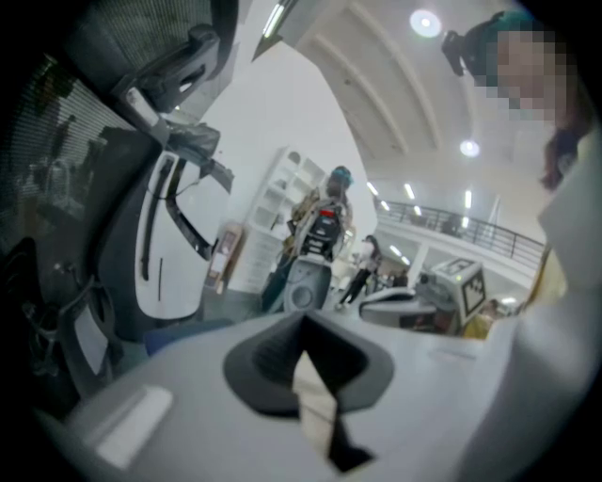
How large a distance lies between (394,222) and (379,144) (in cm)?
337.5

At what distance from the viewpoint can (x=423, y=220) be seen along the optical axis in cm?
398.4

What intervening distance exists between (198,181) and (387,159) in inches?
265.88

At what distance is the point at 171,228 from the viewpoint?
0.463m

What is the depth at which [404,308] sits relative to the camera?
0.487 ft

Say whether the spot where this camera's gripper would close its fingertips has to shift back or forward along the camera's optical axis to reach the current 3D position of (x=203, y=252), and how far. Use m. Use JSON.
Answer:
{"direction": "forward", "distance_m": 0.526}

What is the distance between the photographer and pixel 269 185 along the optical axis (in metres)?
1.679

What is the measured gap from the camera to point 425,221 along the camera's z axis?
3930 millimetres

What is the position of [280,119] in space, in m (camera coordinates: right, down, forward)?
(-0.315, -1.752, 1.647)

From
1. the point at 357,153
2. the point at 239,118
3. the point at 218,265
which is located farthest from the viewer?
the point at 357,153

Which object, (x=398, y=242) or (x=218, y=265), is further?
(x=398, y=242)

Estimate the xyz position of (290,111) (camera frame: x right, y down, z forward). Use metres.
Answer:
(-0.187, -1.927, 1.664)

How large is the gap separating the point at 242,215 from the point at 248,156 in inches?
30.55

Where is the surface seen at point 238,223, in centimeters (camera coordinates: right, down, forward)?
(-85.4, -23.5, 177.8)

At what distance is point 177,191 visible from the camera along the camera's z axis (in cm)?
43.8

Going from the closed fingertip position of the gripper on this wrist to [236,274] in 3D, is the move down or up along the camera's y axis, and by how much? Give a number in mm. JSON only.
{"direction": "down", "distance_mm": 306}

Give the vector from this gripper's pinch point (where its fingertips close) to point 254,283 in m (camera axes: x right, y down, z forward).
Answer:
(-0.579, 0.450, 1.479)

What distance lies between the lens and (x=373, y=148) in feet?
16.734

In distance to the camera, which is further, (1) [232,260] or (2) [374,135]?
(2) [374,135]

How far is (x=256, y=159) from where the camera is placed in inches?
65.82

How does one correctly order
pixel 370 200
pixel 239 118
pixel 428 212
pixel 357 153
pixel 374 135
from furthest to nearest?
1. pixel 374 135
2. pixel 428 212
3. pixel 370 200
4. pixel 357 153
5. pixel 239 118

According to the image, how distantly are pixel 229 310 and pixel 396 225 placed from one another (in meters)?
5.125

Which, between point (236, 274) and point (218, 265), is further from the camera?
point (236, 274)

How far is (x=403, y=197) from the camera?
14.874ft

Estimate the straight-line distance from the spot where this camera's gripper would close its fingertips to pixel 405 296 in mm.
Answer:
180

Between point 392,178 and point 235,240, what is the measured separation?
6.009 meters

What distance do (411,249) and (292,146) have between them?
4.807 m
